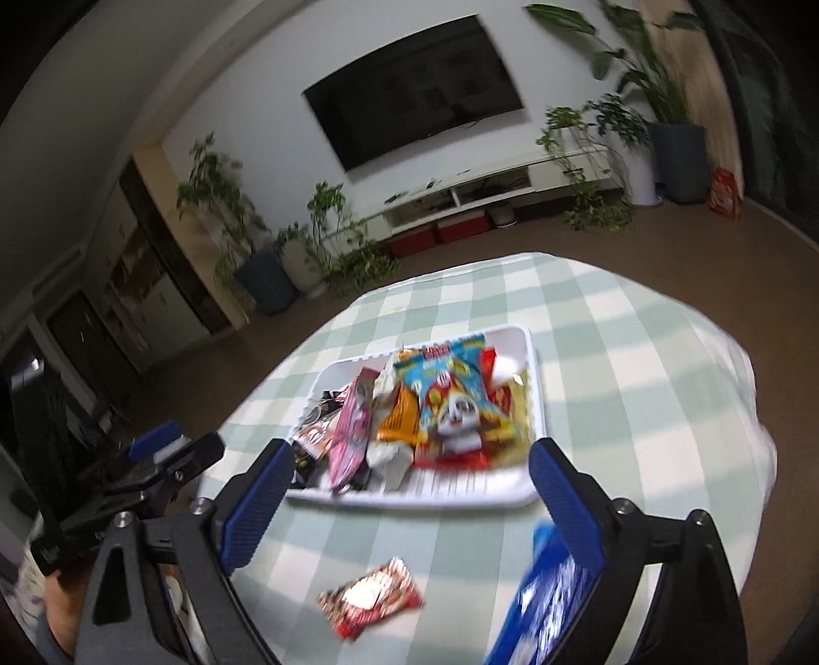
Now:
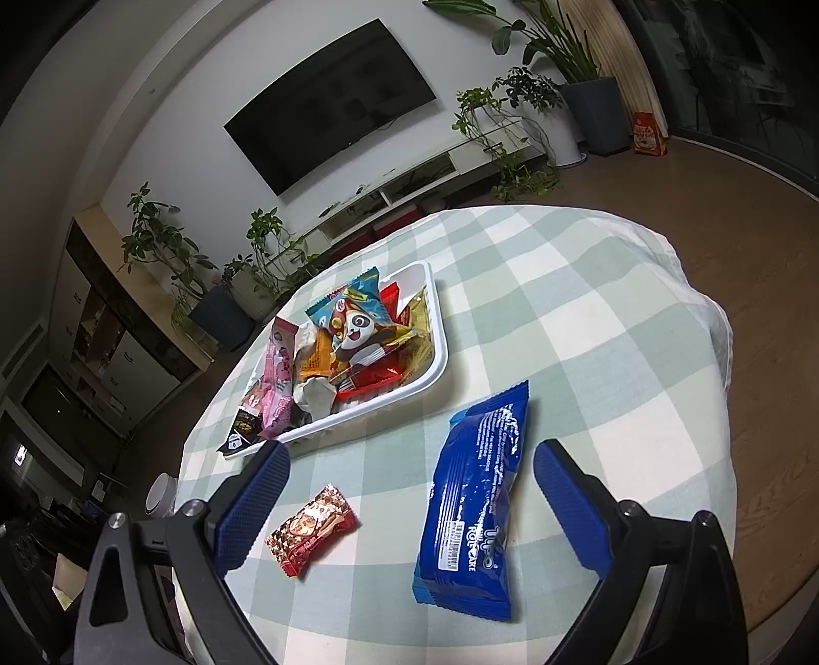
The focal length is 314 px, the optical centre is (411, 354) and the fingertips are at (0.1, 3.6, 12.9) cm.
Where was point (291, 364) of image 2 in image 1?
[369, 419]
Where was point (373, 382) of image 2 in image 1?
[455, 461]
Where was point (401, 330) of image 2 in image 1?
[503, 423]
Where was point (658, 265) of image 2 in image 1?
[744, 407]
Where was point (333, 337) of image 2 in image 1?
[426, 408]
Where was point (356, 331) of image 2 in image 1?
[458, 418]
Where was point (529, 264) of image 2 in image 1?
[631, 364]
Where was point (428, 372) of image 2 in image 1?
[520, 478]
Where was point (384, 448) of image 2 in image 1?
[458, 534]
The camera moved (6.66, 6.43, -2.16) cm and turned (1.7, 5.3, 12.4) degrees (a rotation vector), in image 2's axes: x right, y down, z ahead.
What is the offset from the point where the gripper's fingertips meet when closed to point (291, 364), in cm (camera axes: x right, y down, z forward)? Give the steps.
Same point in image 1: (369, 419)
Lens distortion: small
Without the rotation = (369, 419) rotated by (-1.7, -5.3, -12.4) degrees = (355, 441)
Parallax in y = 441 - 364 = 77 px
Pixels from centre = 441 - 354 = 87 px
Depth = (focal length * move down - pixels from centre * move ahead) / parallax = (314 * 6.43 - 87 * (-2.16)) / 77 = (2019.02 - (-187.92)) / 77 = 2206.94 / 77 = 28.7 cm
Right of the camera: about -11.5 cm
Down from the camera: about 0.9 cm
Offset = (right, down, depth) - fingertips = (-11.5, 0.9, 28.7) - (0.1, 3.6, 12.9) = (-11.6, -2.7, 15.8) cm
Would the fingertips close on that exact spot? no
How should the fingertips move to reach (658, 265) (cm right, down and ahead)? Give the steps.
Same point in image 1: (744, 407)
Lens distortion: too large to triangulate
Depth: about 18.8 cm
Right of the camera: about 20.0 cm
Down from the camera: about -7.2 cm
Offset = (right, down, depth) - fingertips = (20.0, -7.2, 18.8) - (0.1, 3.6, 12.9) = (19.9, -10.8, 5.9) cm
Would the fingertips close on that exact spot? no
